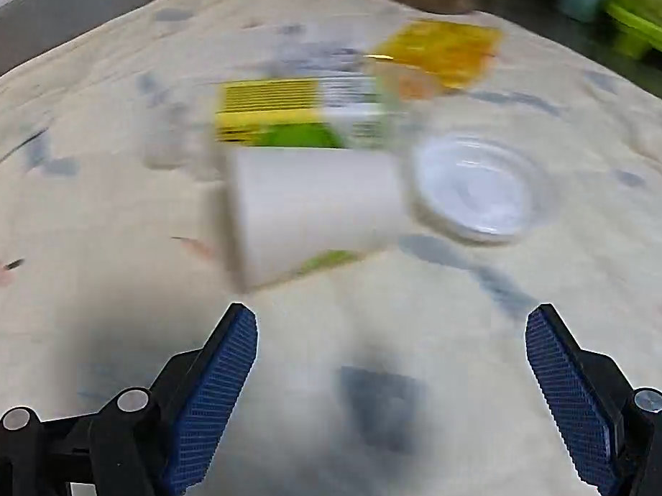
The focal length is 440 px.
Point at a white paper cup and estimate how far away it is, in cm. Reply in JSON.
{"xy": [301, 205], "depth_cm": 19.2}
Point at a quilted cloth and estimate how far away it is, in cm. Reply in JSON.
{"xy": [14, 261], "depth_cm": 19.9}
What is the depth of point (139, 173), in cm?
26.8
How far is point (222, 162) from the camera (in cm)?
28.5
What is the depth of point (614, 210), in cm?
29.5
